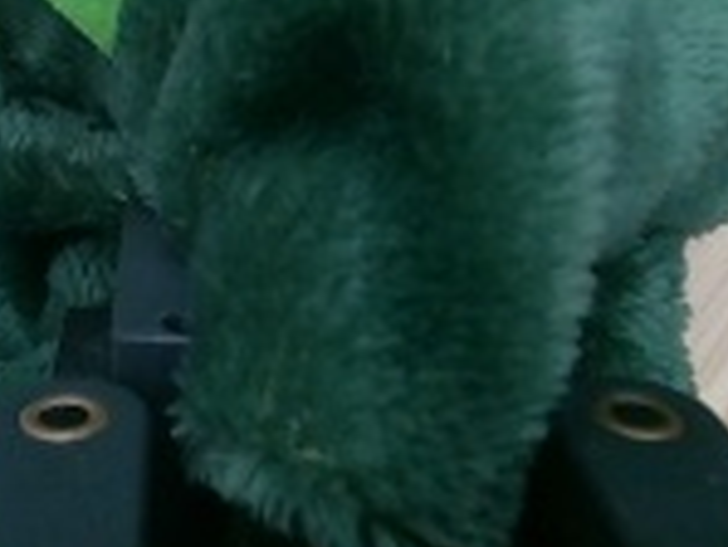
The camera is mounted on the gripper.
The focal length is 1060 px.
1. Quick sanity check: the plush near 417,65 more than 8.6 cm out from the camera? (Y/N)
N
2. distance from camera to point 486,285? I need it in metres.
That's 0.066 m.
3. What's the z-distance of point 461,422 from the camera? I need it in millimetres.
Roughly 68 mm.
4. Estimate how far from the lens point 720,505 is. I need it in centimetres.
Looks like 6.9 cm.
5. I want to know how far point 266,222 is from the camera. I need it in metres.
Around 0.070 m.
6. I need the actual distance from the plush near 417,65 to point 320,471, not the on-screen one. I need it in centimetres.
Just about 2.7 cm.
